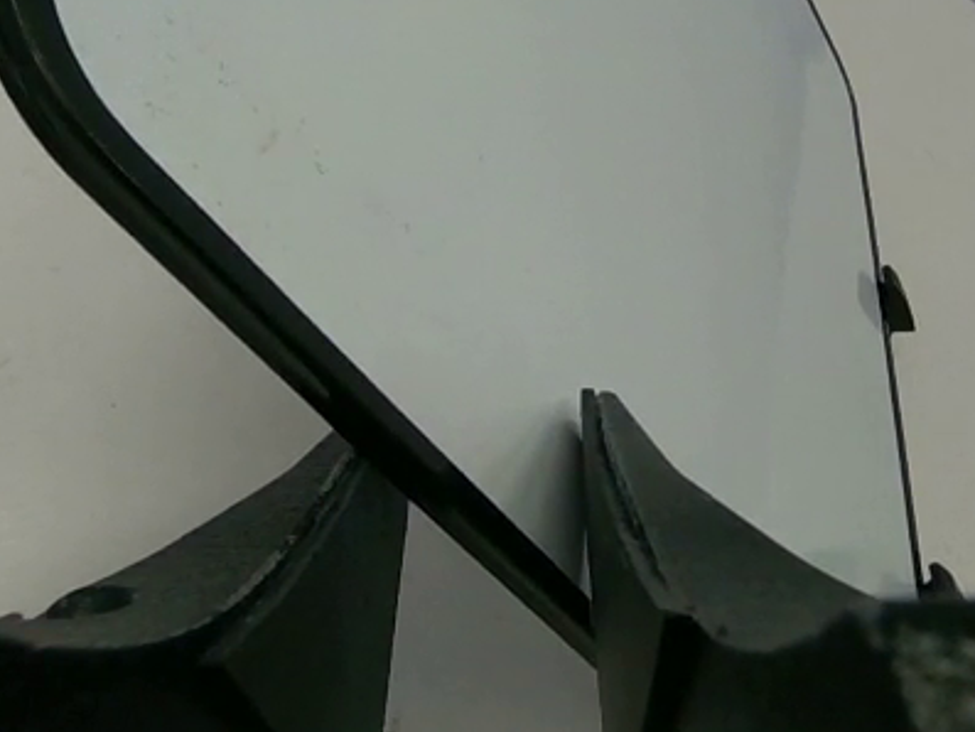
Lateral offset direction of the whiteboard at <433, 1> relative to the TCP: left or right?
left
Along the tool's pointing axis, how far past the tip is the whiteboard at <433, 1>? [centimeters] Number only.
5.8
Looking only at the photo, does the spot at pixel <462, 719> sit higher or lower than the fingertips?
lower
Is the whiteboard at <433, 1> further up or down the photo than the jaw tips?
up
